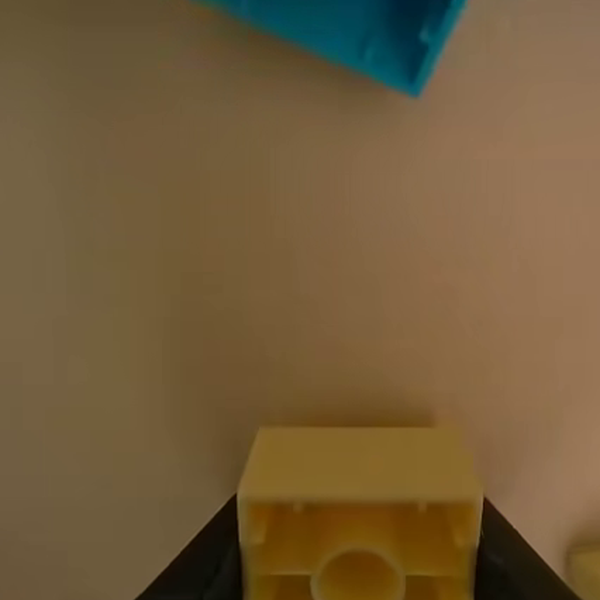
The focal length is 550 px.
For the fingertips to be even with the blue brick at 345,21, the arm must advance 0.006m.
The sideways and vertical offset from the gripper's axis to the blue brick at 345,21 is 0.001m to the left and 0.076m up.
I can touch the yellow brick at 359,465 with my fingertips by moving 0.001m to the right, 0.020m up and 0.008m back.
